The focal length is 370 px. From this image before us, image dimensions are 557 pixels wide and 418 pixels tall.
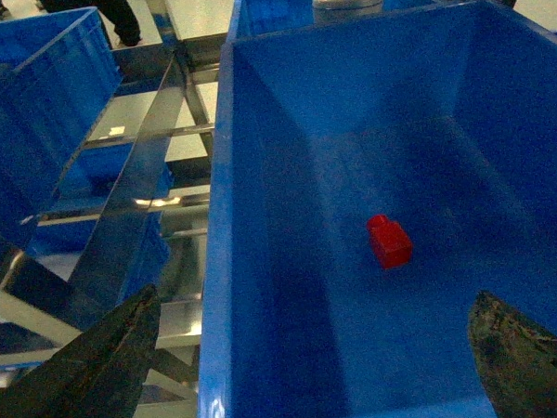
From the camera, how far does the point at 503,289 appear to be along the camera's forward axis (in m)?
0.369

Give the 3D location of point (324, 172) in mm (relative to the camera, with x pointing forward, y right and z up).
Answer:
(531, 65, 52)

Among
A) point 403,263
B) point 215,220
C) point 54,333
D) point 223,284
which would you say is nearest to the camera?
point 223,284

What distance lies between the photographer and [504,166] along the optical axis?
0.473 metres

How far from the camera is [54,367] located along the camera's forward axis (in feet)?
0.223

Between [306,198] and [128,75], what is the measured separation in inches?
25.83

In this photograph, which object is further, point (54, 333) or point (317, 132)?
point (317, 132)

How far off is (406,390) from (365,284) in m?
0.111

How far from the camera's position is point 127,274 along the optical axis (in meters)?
0.485

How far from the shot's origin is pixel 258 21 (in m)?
0.838

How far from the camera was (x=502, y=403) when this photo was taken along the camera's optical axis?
0.280 feet

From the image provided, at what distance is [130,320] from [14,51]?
1.044 metres

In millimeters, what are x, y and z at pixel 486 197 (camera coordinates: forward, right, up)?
(456, 257, 14)

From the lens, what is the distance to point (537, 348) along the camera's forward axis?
0.075 m

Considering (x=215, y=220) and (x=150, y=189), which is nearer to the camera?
(x=215, y=220)

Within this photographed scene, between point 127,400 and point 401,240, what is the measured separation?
0.347 m

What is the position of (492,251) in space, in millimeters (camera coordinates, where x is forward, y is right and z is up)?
(402, 233, -46)

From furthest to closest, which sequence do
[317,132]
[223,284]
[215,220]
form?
[317,132], [215,220], [223,284]

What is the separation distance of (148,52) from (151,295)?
0.930 metres

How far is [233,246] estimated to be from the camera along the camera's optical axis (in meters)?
0.240

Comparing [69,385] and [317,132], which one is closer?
[69,385]

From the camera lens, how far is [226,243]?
23.7 centimetres

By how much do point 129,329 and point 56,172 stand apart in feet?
2.030
